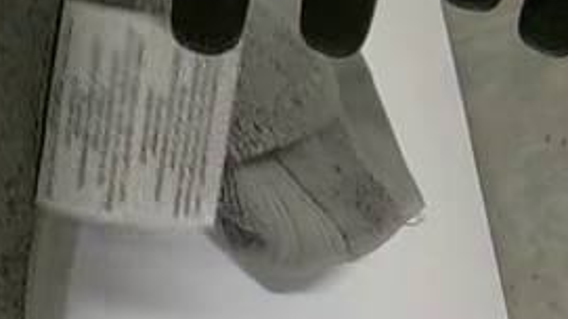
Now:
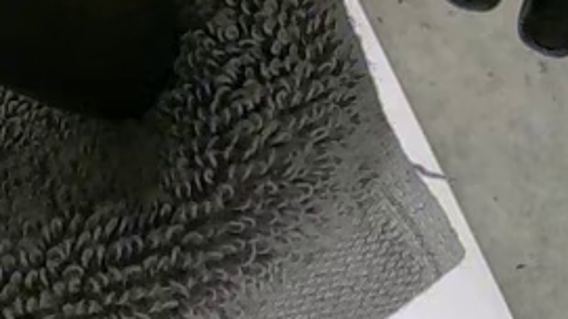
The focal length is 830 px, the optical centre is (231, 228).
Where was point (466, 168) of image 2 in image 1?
out of view
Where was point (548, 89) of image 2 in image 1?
out of view
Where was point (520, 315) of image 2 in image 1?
out of view
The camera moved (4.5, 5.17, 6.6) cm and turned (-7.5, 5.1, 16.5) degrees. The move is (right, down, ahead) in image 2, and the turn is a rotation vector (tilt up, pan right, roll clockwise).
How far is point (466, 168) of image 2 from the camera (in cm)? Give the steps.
In image 1: out of view, so can't triangulate
Estimated depth: about 53.6 cm
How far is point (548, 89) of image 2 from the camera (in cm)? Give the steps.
In image 1: out of view, so can't triangulate
Estimated depth: about 50.5 cm
